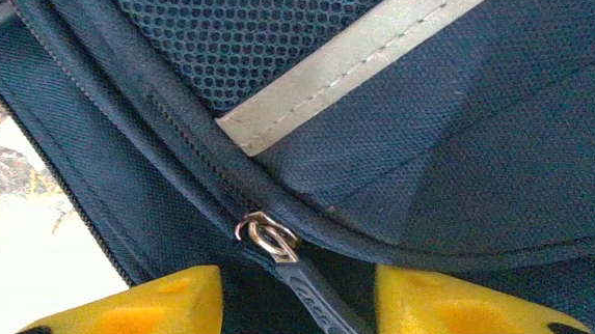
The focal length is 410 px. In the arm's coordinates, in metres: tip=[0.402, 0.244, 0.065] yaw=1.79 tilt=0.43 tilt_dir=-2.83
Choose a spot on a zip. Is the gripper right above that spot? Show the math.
Zip: at (336, 319)
Going straight down, the gripper lands at: (297, 282)
Gap right in the picture ≈ 0.009 m
Gap up in the picture ≈ -0.005 m
Picture right, in the arm's axes = (cos(yaw), sin(yaw)) = (cos(1.79), sin(1.79)) = (-0.217, 0.976)
Picture up, in the arm's axes = (-sin(yaw), cos(yaw)) = (-0.976, -0.217)
Move = gap right × picture right + gap up × picture up = 0.009 × (-0.217, 0.976) + (-0.005) × (-0.976, -0.217) = (0.003, 0.010) m
Target = tip + move = (0.402, 0.244) + (0.003, 0.010) = (0.405, 0.254) m
Length of the move = √(0.003² + 0.010²) = 0.010 m
Lined up (within 0.02 m)? 0.010 < 0.02, so yes
